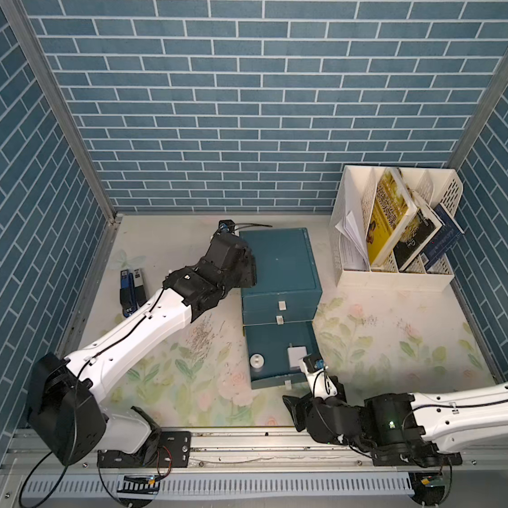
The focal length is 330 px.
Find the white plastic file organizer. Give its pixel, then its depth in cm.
(392, 228), 94.4 cm
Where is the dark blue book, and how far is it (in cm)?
(450, 230), 97.5 cm
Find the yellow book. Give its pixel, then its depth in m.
(395, 206), 0.934 m
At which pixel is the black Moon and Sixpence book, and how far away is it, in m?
(418, 233), 0.973 m
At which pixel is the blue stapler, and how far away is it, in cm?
(127, 280), 102.0 cm
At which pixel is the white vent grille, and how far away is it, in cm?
(56, 486), 34.8 cm
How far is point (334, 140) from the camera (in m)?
1.038
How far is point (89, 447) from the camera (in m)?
0.448
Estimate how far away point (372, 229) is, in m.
1.059
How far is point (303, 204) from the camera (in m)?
1.255
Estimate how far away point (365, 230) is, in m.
1.016
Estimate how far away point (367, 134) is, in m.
1.028
